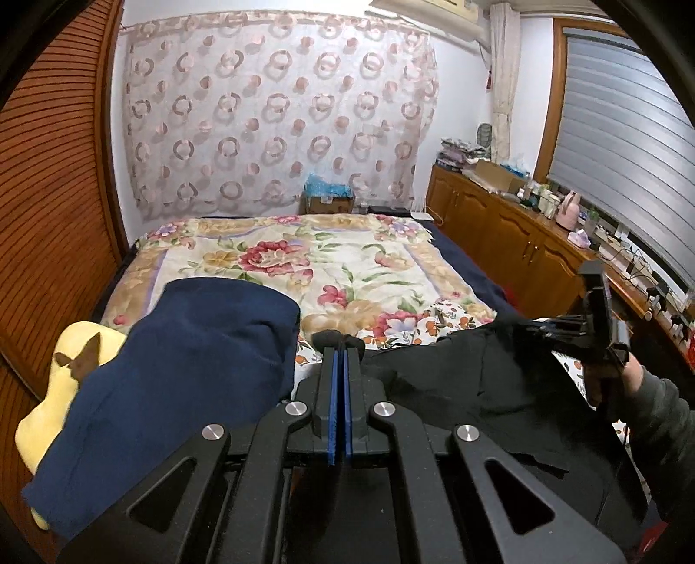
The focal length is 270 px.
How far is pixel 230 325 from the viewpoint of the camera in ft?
0.625

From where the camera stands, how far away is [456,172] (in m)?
1.718

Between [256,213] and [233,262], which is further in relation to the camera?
[256,213]

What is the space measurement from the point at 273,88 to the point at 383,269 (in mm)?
1381

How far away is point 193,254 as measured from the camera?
87.1 centimetres

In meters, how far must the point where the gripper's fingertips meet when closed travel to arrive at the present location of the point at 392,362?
0.183

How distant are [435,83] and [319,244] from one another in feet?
5.310

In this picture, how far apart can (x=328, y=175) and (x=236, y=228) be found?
96.0 cm

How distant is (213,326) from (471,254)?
179.2 cm

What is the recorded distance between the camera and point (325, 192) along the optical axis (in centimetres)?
169.3

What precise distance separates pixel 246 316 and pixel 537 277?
146.4 centimetres

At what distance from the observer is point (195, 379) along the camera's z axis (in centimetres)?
15.8

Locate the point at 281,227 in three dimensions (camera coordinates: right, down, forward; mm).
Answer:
(-257, -272, 1117)

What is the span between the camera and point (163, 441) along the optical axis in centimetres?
11.9

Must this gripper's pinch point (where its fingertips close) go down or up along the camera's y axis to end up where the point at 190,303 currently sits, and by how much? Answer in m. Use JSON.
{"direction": "up", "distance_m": 0.024}

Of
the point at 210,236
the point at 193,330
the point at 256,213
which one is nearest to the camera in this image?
the point at 193,330

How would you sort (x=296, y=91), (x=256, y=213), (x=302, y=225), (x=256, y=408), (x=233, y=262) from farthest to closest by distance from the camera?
1. (x=256, y=213)
2. (x=296, y=91)
3. (x=302, y=225)
4. (x=233, y=262)
5. (x=256, y=408)

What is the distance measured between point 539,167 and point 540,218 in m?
0.516

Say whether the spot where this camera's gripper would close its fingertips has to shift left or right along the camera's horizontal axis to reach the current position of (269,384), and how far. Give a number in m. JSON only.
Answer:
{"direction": "left", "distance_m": 0.050}

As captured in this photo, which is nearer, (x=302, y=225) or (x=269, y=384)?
(x=269, y=384)

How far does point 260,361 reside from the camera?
18.1 cm

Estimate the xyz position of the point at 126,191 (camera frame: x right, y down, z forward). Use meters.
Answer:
(-1.542, -0.719, 1.359)

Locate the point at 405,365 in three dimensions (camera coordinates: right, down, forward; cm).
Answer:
(7.4, 8.6, 29.3)

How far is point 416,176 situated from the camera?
1921 millimetres

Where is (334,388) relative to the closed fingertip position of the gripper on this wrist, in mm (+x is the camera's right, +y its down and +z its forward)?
(-2, 0, -40)

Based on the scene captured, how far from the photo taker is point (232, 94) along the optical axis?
4.064 feet

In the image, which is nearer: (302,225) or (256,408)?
(256,408)
